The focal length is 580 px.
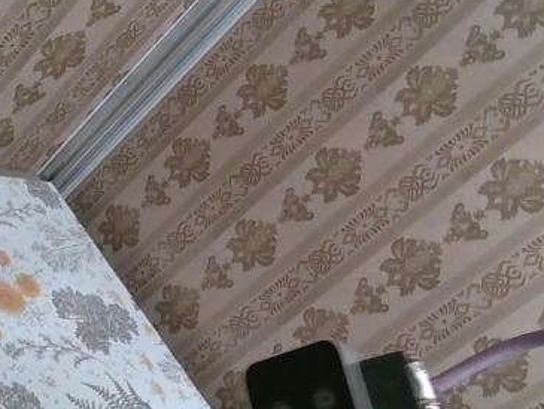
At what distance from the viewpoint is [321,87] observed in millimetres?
729

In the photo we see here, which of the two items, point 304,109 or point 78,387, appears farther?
point 304,109

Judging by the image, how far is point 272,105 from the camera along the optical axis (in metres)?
0.745

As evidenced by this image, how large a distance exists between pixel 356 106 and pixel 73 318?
407 millimetres

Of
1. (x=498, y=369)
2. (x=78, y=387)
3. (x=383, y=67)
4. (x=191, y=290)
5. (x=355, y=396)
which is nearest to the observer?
(x=355, y=396)

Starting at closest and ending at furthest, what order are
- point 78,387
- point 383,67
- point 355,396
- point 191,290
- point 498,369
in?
point 355,396 < point 78,387 < point 498,369 < point 383,67 < point 191,290

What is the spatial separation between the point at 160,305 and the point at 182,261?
0.225 ft

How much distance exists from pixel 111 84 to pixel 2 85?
0.167 meters

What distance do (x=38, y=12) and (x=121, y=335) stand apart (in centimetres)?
35.5

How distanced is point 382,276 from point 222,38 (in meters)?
0.363

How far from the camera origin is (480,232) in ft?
2.192

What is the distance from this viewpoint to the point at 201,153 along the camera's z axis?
0.768 metres

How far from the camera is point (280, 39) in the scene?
0.746 metres

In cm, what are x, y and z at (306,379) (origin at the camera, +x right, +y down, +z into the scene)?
(1.2, 6.4, 21.0)

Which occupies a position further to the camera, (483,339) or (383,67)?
(383,67)

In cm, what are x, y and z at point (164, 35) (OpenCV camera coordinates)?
(-13.9, -21.6, 75.3)

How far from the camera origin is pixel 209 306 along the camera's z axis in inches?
29.66

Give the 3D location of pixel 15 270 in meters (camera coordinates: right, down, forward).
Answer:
(-0.265, 0.068, 0.571)

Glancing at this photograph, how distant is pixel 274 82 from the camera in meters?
0.745

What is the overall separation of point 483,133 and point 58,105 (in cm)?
50.1

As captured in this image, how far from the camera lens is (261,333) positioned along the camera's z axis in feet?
2.398

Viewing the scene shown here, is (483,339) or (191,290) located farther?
(191,290)

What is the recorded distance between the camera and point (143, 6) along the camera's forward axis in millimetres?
683
